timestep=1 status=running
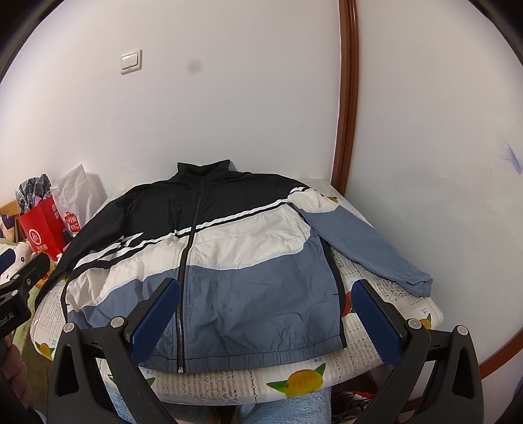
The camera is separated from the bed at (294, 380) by 0.207m.
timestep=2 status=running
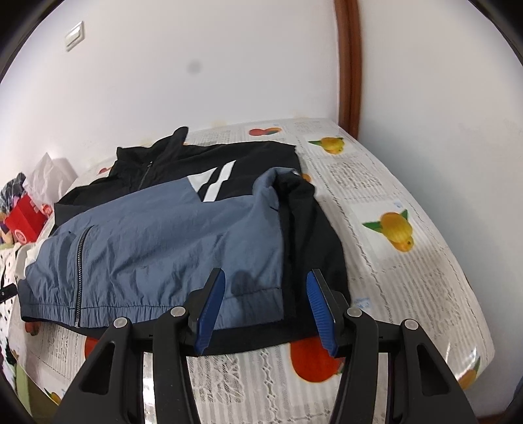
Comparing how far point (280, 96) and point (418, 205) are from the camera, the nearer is point (418, 205).
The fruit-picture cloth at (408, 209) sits 0.248m from the camera.
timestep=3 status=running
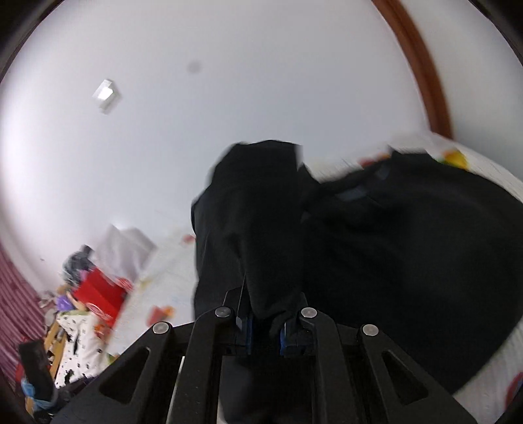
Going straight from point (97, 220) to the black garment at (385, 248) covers 0.740m.
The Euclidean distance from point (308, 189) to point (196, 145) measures 0.378m.
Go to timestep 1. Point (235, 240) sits 0.437m from the camera.
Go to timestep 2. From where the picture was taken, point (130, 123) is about 0.475m away.
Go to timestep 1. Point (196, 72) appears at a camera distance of 0.526m.
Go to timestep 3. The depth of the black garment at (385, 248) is 0.178m.
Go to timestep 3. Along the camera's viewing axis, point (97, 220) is 0.495m out.
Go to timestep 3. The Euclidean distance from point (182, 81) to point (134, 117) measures 0.163m.
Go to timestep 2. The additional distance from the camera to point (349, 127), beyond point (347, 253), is 0.327m.
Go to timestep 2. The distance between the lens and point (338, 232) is 0.231m.
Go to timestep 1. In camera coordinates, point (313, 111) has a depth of 0.655m.
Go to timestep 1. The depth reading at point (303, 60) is 0.537m.
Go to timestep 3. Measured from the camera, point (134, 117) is 0.414m away.
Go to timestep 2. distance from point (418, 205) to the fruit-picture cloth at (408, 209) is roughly 0.028m
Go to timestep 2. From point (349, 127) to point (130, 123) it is 0.685m.
